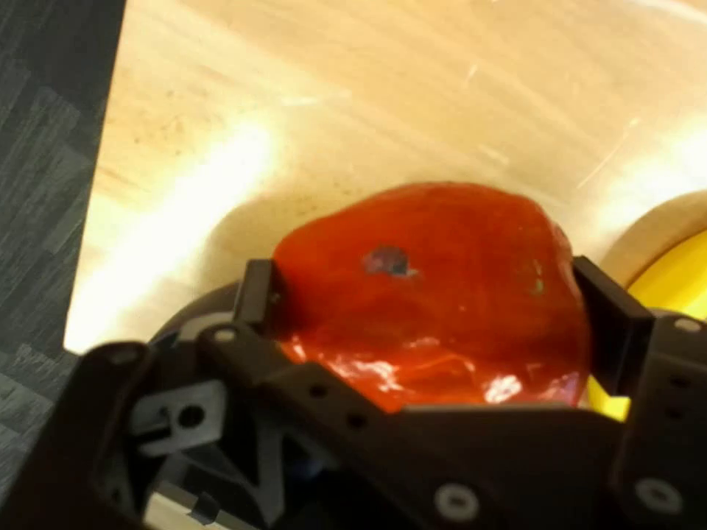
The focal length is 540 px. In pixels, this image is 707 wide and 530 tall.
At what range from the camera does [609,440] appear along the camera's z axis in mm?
90

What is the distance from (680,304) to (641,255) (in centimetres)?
3.6

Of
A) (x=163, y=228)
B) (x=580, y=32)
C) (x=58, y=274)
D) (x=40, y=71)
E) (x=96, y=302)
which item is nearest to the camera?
(x=580, y=32)

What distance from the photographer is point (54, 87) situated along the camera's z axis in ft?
4.063

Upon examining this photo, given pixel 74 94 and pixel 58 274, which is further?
pixel 58 274

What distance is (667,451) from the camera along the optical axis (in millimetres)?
78

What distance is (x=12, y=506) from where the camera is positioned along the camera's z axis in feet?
0.231

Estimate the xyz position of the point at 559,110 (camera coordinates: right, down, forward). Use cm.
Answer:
(9.6, -7.2, 25.8)

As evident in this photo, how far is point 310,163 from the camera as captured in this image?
29.1cm

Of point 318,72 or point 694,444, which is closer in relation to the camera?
point 694,444

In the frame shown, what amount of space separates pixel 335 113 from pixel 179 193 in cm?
10.7

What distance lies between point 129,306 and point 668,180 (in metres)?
0.340

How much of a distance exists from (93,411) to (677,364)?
10.2cm

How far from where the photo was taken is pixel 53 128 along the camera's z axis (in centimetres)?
130.5

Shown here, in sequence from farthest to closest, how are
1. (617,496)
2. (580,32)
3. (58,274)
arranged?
(58,274) > (580,32) > (617,496)

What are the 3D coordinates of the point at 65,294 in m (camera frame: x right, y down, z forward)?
(-0.908, 0.094, 1.666)

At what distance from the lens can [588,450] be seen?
88mm

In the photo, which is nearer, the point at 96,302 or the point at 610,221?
the point at 610,221

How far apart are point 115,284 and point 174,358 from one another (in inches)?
11.26

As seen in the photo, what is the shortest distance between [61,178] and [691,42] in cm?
148.2

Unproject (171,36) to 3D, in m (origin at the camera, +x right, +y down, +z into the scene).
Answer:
(-0.088, -0.110, 0.258)

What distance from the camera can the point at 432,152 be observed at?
0.913 ft

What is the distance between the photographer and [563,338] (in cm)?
13.2
